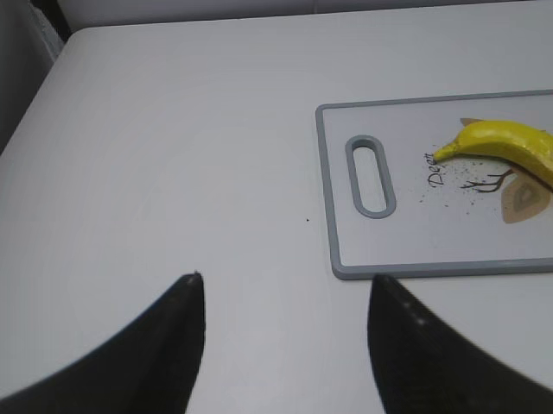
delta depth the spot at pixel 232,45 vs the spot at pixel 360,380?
That's about 29.1 cm.
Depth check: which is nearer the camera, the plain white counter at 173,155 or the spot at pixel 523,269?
The spot at pixel 523,269, I think.
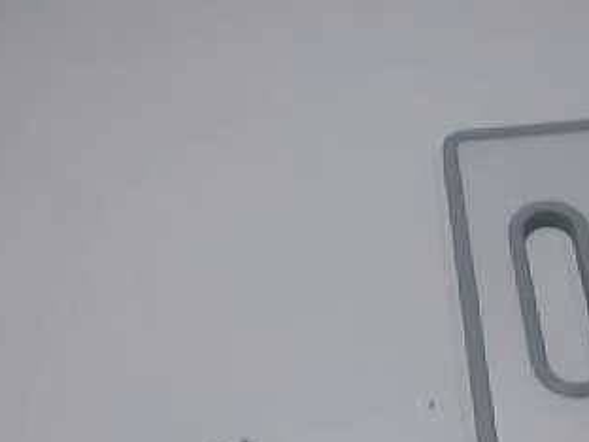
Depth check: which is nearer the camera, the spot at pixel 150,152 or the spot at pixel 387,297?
The spot at pixel 387,297, I think.
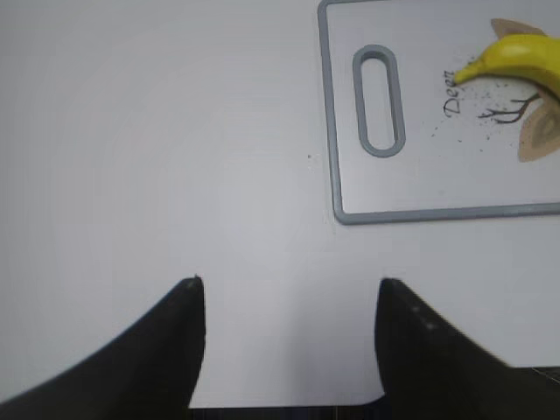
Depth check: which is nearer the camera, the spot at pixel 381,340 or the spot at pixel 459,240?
The spot at pixel 381,340, I think.
